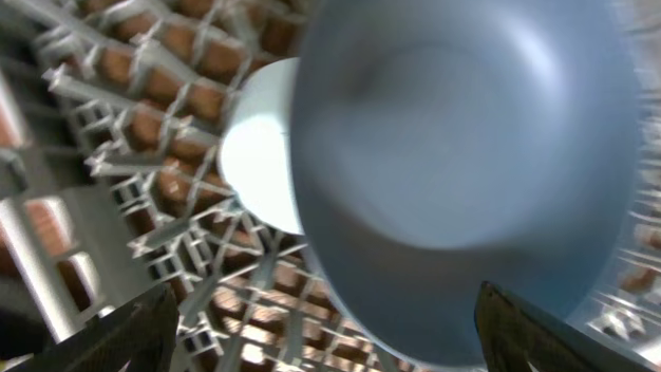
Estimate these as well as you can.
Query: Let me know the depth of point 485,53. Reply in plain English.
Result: 194mm or so.
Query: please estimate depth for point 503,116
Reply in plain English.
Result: About 201mm.
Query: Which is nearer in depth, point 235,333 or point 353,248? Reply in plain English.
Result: Point 353,248 is closest.
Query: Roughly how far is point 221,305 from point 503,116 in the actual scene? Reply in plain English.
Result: 258mm
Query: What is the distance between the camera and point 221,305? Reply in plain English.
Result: Point 221,305 sits about 291mm away.
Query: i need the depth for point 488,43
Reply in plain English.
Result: Looks like 192mm.
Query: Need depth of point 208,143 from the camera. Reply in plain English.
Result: Maybe 277mm.
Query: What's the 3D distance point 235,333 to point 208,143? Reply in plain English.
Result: I get 162mm.
